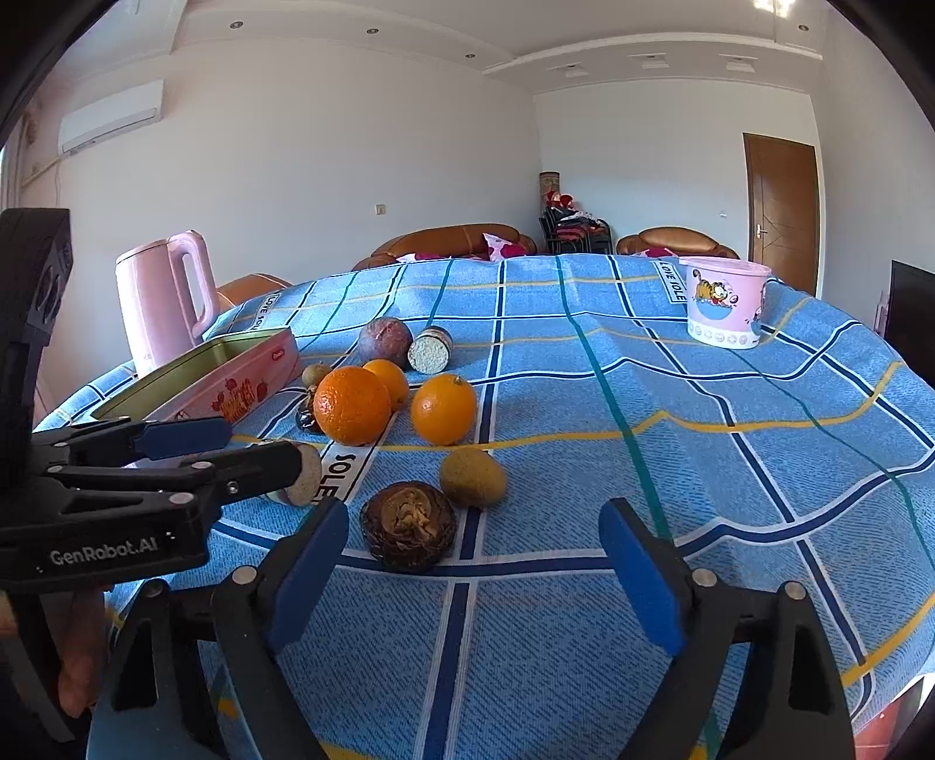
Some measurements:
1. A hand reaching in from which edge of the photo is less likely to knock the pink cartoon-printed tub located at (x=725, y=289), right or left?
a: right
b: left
b
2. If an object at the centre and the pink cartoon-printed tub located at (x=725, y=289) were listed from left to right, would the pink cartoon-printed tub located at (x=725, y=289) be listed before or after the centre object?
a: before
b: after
b
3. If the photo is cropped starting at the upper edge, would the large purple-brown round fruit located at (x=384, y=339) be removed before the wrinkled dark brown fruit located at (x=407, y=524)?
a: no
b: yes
b
